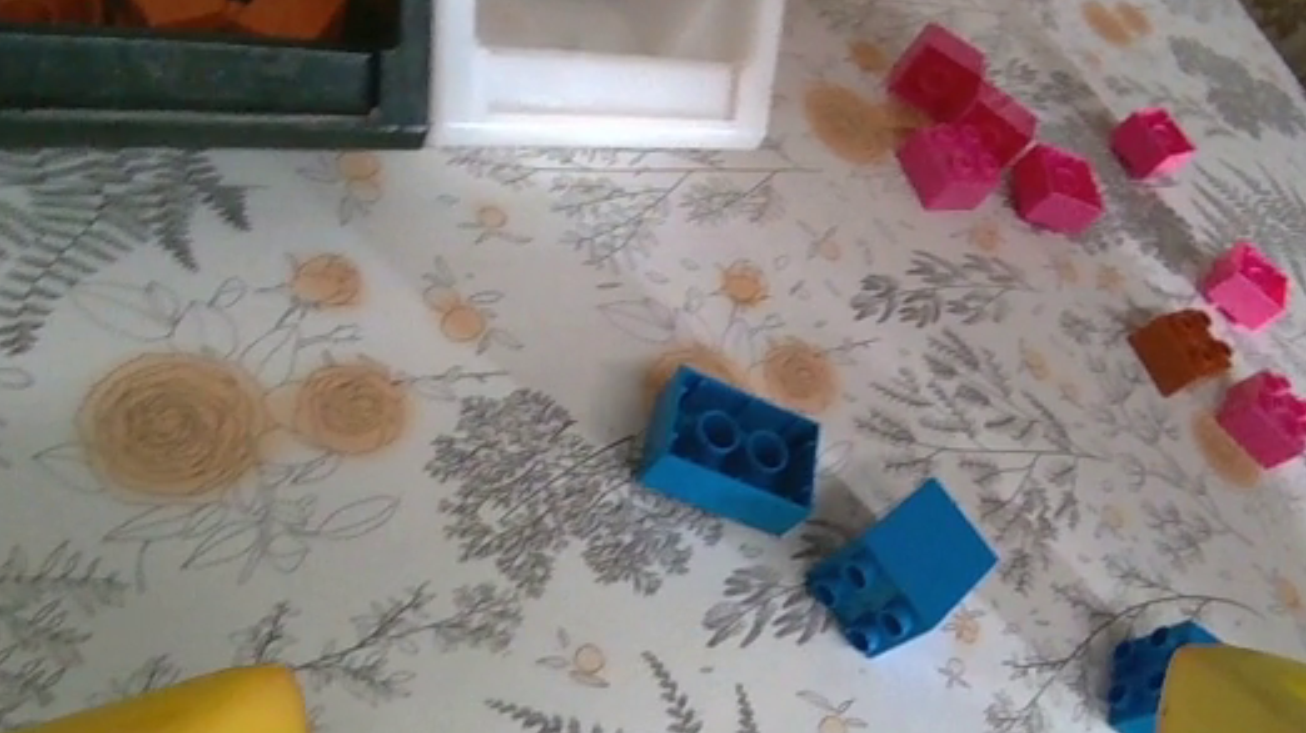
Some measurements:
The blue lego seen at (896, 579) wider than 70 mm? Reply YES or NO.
NO.
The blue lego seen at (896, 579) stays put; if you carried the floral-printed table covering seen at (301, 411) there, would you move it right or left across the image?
right
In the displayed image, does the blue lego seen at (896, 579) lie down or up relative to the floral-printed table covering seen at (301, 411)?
down
